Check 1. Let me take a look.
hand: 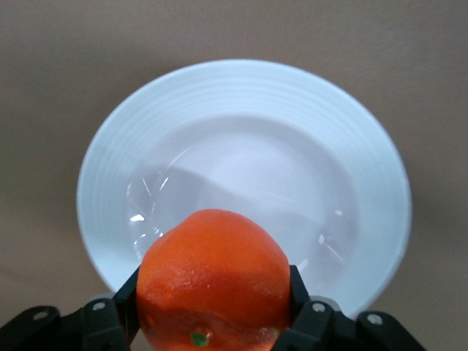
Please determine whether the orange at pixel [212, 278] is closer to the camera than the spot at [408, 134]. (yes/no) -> Yes
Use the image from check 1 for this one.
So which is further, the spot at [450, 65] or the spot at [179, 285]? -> The spot at [450, 65]
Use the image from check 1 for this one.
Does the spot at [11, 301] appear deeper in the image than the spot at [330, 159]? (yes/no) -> Yes
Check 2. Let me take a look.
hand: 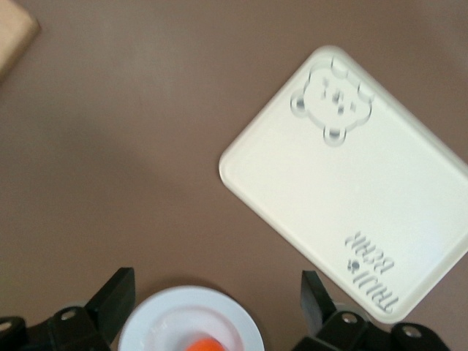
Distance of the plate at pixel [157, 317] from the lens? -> 43.8 cm
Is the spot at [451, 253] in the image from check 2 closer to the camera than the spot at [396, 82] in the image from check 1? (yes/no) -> No
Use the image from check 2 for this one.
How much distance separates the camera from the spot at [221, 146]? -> 44.5 cm
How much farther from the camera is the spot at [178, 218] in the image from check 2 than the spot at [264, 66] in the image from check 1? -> 28.6 cm
